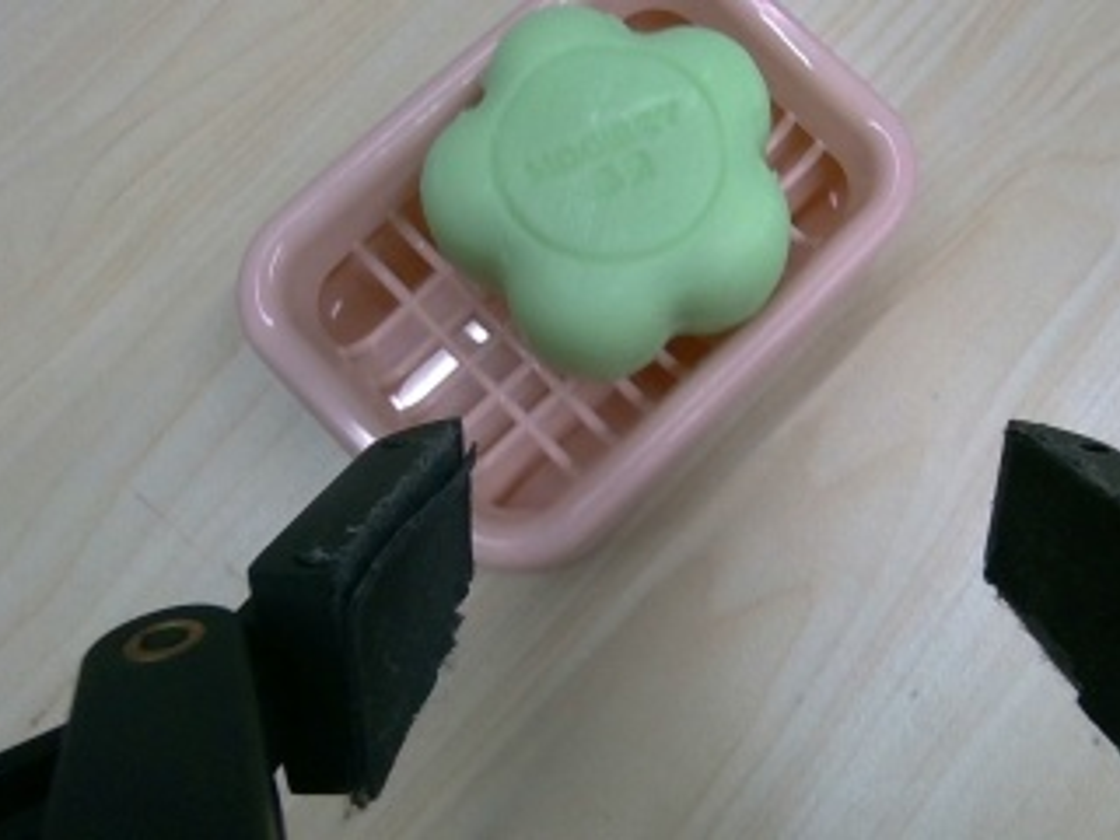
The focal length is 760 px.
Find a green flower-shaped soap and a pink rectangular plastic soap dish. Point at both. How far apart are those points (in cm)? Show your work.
Green flower-shaped soap: at (607, 208), depth ≈ 12.4 cm
Pink rectangular plastic soap dish: at (383, 341), depth ≈ 15.7 cm
Gap in the image plane ≈ 5.2 cm
Depth gap = 15.7 - 12.4 = 3.3 cm
Distance = sqrt(gap in the image plane^2 + depth gap^2) = sqrt(5.2^2 + 3.3^2) = 6.2 cm
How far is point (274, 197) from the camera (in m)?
0.176
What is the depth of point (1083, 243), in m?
0.183
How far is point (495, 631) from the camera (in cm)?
16.4
